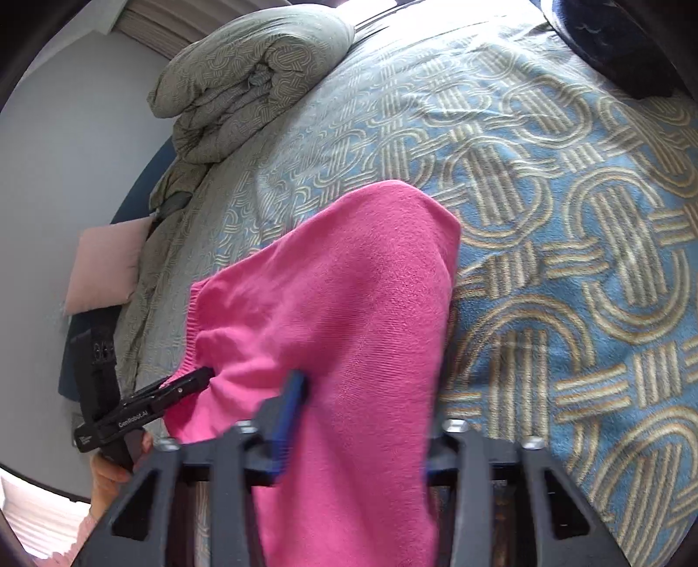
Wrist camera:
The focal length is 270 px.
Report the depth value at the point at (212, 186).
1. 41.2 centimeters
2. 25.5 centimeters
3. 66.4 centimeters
3.
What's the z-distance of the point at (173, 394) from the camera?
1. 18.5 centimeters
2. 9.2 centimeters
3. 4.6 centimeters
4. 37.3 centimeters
1.
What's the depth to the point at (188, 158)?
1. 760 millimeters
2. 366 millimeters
1.
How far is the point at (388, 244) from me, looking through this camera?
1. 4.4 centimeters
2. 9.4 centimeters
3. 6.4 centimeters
2.
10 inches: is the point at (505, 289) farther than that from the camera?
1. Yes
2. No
2.
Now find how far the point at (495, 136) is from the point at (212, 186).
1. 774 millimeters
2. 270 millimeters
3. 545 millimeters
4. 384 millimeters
1.
